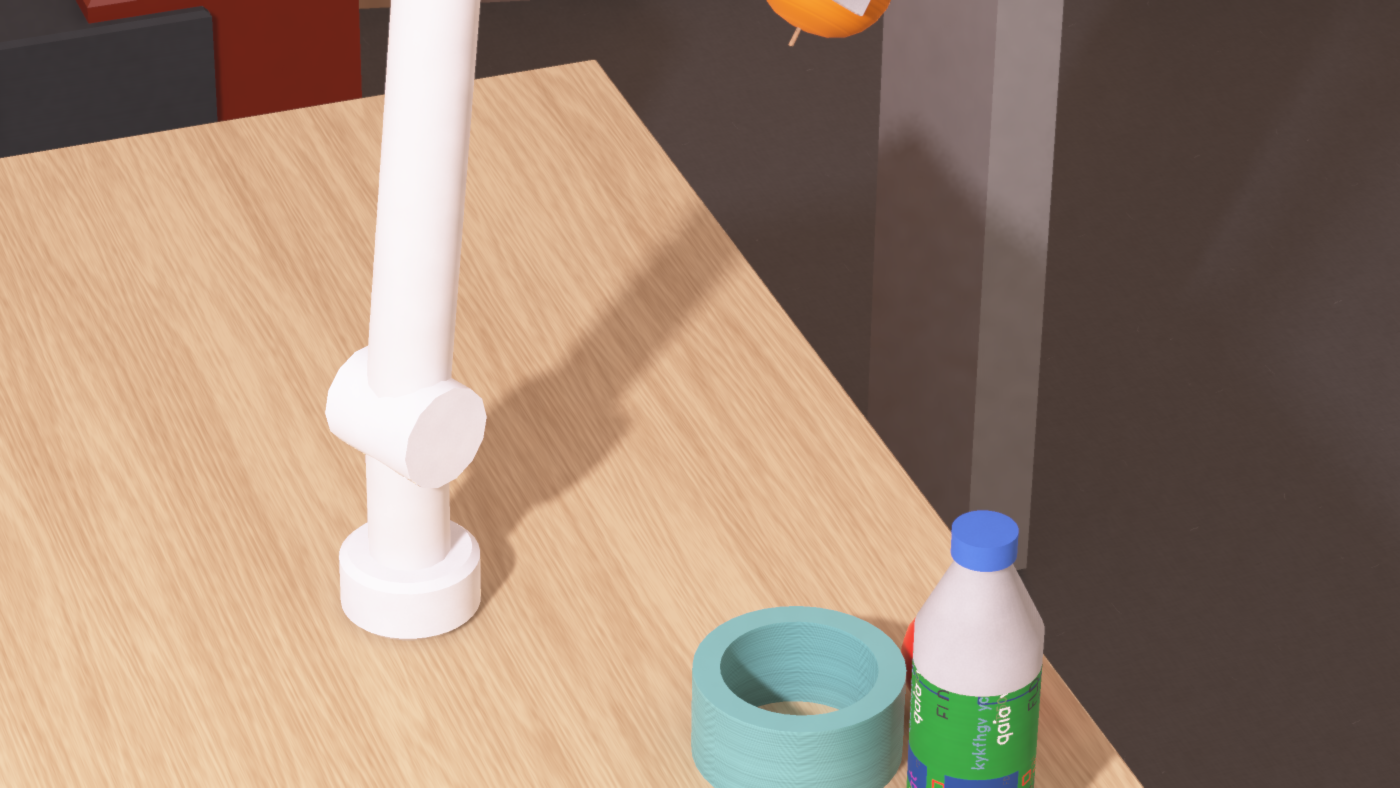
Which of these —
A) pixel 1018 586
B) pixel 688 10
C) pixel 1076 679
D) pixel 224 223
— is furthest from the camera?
pixel 688 10

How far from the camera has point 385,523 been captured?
84.72 inches

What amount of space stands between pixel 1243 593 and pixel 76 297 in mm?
1459

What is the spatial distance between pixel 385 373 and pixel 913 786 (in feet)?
1.08

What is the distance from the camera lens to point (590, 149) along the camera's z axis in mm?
2599

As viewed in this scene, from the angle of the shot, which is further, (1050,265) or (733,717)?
(1050,265)

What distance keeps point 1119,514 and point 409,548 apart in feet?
5.45

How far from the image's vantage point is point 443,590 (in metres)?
2.16

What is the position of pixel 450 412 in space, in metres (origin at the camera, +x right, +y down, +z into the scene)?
(-0.122, 0.009, 2.116)

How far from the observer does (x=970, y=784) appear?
1.99 m

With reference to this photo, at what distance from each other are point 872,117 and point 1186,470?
0.68 m

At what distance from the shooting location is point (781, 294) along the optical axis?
159.06 inches

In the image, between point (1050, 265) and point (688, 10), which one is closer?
point (1050, 265)

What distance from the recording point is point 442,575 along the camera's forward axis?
2160mm

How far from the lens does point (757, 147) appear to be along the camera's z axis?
4275mm

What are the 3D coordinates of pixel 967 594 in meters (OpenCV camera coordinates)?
(0.120, 0.090, 1.951)

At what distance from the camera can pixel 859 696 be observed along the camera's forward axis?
211.4cm
